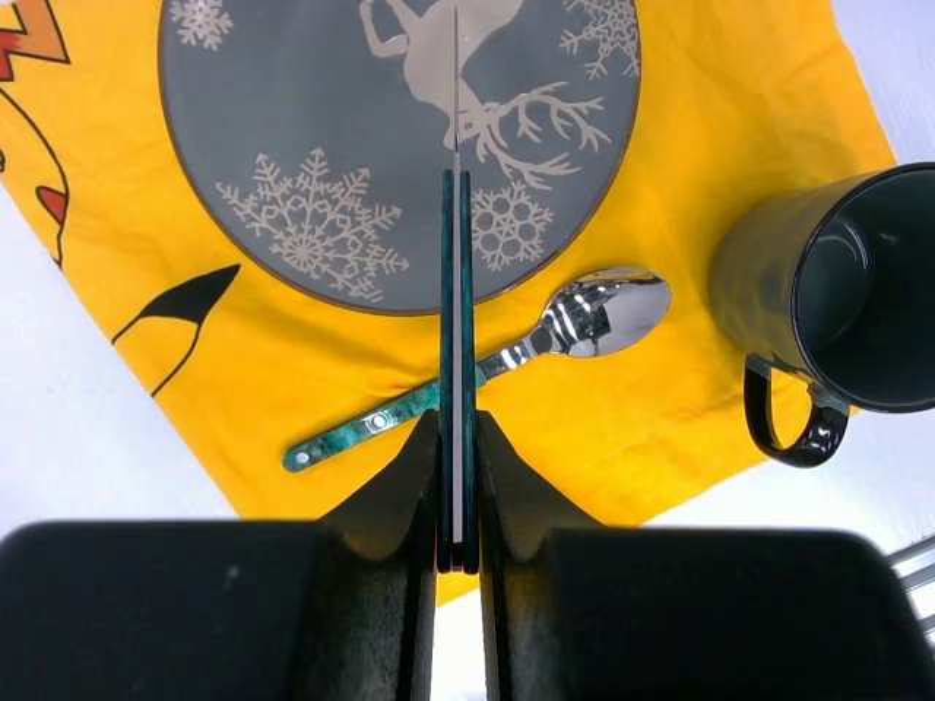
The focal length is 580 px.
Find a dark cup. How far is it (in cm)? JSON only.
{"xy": [823, 281], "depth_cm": 28.2}
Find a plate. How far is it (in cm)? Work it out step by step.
Pixel: (310, 108)
Opposite edges: (178, 156), (621, 156)
Apparent span = 621 - 178 = 443 px
Actual span ≈ 20.1 cm
Depth = focal length * actual span / apparent span = 580 * 20.1 / 443 = 26.3 cm
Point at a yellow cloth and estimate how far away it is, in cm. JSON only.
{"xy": [754, 105], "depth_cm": 27.0}
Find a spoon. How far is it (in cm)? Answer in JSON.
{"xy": [602, 313], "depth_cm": 27.2}
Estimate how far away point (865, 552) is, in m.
0.034
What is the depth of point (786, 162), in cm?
27.5
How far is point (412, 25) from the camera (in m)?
0.261
